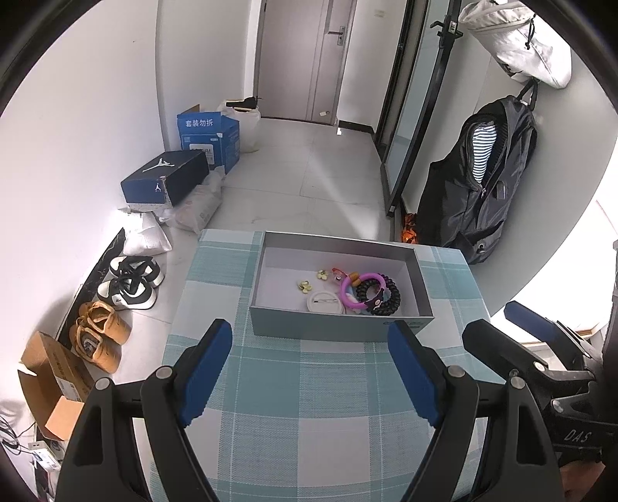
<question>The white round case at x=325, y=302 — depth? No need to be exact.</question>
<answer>I'd estimate 11 inches.</answer>
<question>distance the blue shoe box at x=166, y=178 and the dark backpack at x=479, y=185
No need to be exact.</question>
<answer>~37 inches</answer>
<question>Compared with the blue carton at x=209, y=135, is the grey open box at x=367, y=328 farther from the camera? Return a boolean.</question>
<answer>false</answer>
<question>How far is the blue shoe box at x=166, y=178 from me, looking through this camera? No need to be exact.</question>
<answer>Somewhere near 28 inches.</answer>
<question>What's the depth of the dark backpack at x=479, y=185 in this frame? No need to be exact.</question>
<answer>15 inches from the camera.</answer>
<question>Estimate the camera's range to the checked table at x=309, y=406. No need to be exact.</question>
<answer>Estimated at 8 inches.</answer>
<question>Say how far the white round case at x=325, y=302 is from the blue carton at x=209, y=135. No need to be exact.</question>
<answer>Roughly 47 inches.</answer>
